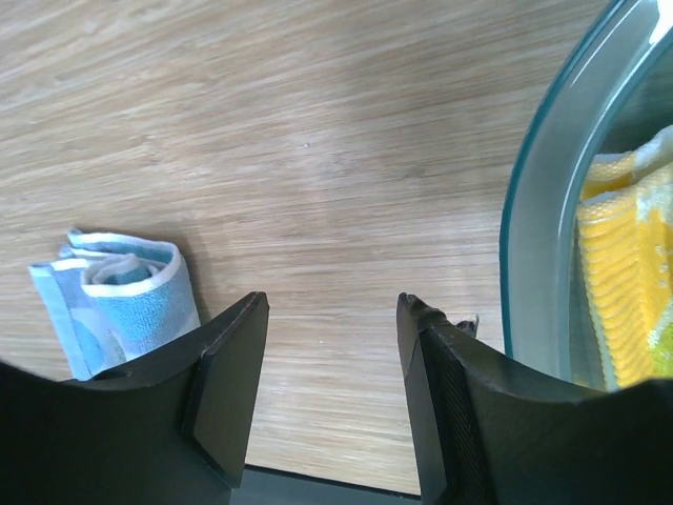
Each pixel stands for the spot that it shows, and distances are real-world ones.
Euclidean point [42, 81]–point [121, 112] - 5 centimeters
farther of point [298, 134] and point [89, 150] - Point [89, 150]
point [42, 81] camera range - 22 centimeters
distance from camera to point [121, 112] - 21 centimeters
